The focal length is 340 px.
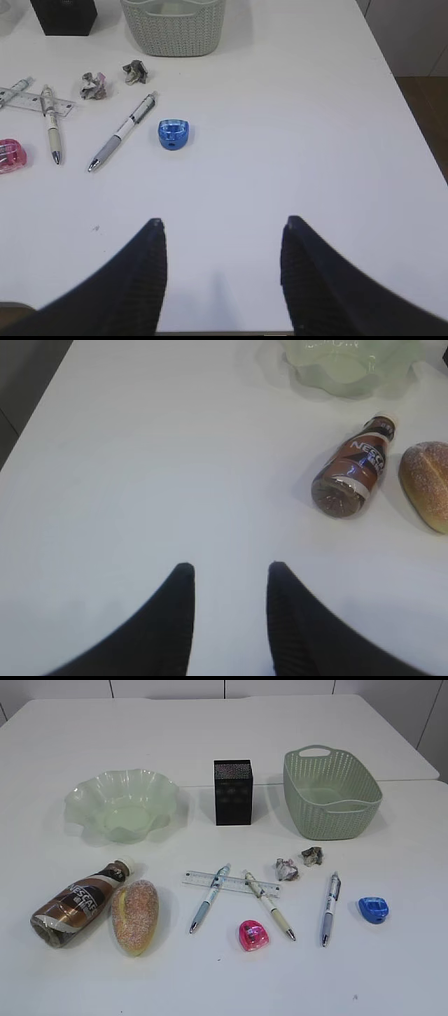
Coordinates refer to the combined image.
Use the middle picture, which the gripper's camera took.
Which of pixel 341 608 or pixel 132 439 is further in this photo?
pixel 132 439

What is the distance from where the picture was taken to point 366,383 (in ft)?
1.668

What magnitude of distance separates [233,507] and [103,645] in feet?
1.105

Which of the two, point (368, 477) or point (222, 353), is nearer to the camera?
point (368, 477)

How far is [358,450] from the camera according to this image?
1.249 feet

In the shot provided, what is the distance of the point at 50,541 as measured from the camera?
0.382m

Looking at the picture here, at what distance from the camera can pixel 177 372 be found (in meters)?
0.563

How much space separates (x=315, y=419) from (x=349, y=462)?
0.485ft

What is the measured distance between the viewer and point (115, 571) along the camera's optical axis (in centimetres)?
36.0

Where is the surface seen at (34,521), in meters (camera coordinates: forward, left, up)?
(0.396, 0.217, -0.028)

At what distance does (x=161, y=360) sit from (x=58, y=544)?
35.7cm

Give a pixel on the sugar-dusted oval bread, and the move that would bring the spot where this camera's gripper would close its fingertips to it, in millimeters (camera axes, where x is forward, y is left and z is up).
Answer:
[428, 483], offset (243, -211, 45)

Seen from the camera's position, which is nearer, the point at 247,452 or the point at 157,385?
the point at 247,452

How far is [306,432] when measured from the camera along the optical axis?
479 millimetres

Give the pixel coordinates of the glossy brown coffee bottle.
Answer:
[353, 466]

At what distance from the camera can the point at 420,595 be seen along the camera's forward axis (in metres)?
0.342

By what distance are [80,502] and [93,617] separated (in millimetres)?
143

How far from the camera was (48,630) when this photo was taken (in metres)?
0.327

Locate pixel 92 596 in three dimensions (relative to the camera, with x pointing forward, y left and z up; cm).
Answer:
(34.5, 13.1, -9.9)
